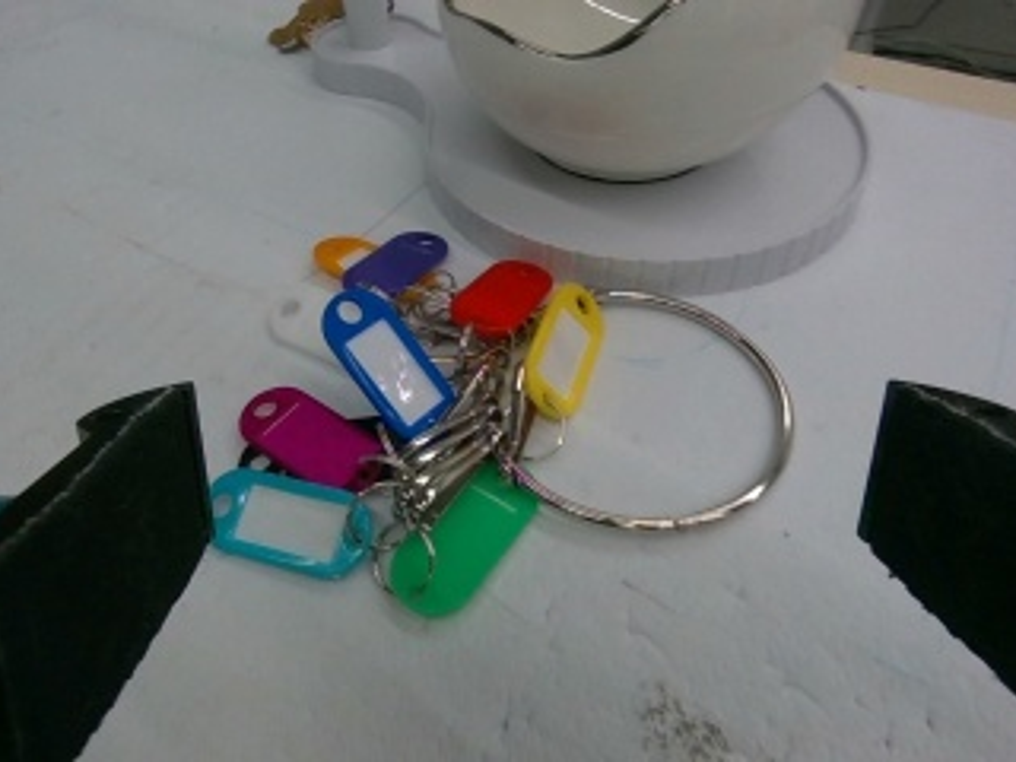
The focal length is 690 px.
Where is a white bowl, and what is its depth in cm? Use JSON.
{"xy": [636, 87], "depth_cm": 19.0}
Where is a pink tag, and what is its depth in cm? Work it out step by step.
Position in the image: (300, 433)
Edges: (290, 471), (330, 406)
Apparent size = sqrt((330 - 290)^2 + (471 - 406)^2) = 76 px
True size ≈ 2.2 cm
Depth = focal length * true size / apparent size = 690 * 2.2 / 76 = 20.0 cm
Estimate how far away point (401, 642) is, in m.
0.158
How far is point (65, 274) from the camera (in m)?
0.250
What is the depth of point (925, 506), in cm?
8.2
